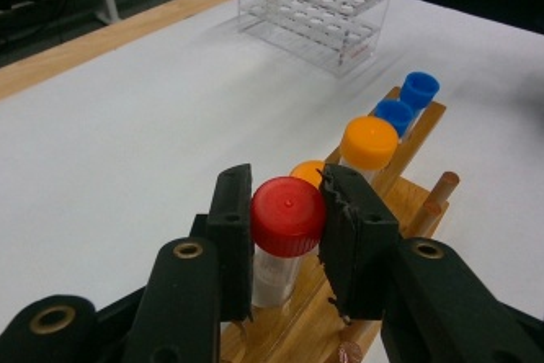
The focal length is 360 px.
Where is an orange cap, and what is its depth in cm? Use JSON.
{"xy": [370, 138], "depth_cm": 13.8}
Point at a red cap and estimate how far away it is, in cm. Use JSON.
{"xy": [288, 205], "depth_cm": 8.4}
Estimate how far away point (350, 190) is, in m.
0.084
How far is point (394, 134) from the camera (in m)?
0.141
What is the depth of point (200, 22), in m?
0.476
